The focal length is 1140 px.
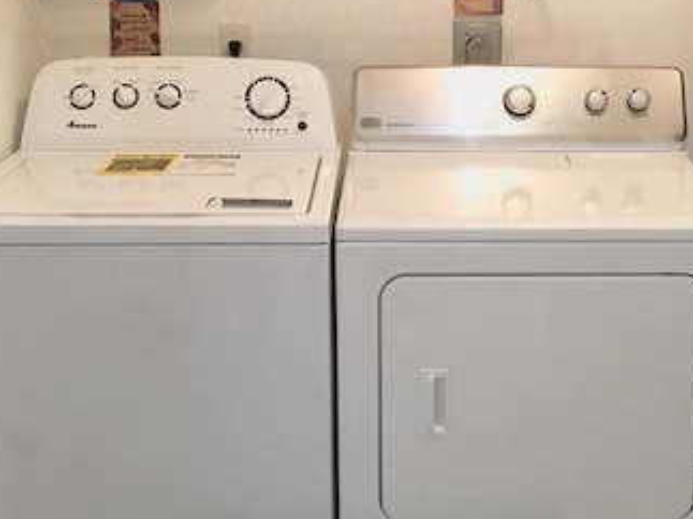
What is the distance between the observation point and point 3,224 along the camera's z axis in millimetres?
1847

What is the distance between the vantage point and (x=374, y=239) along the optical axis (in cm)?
181

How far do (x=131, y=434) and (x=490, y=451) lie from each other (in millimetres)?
598

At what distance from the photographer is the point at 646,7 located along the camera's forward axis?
8.04ft

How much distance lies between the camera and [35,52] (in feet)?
8.06

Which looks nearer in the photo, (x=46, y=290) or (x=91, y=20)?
(x=46, y=290)

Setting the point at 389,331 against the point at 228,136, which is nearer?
the point at 389,331

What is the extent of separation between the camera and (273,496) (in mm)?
1988

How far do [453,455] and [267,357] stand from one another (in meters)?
0.36

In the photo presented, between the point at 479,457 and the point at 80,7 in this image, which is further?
the point at 80,7

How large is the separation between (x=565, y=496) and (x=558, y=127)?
0.72 metres

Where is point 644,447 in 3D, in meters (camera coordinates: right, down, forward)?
(0.51, 0.32, 1.93)

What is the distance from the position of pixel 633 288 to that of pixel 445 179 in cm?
42

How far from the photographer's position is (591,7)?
8.07 feet

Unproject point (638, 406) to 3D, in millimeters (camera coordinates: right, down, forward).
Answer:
(488, 246, 1902)

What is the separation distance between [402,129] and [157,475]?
0.80 metres

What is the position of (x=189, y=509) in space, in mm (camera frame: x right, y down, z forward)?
(-264, 424, 2001)

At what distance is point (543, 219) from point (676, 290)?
0.25 meters

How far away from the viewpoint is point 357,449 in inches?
76.6

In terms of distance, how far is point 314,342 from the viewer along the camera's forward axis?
74.2 inches

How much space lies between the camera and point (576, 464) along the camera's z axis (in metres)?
1.94
